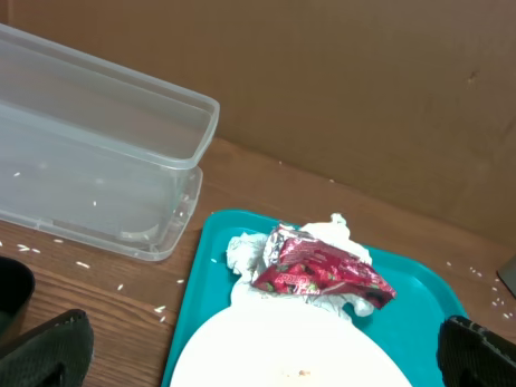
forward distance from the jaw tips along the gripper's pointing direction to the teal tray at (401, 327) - 8 inches
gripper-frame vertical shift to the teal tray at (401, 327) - 8 inches down
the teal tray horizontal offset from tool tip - 5 inches to the right
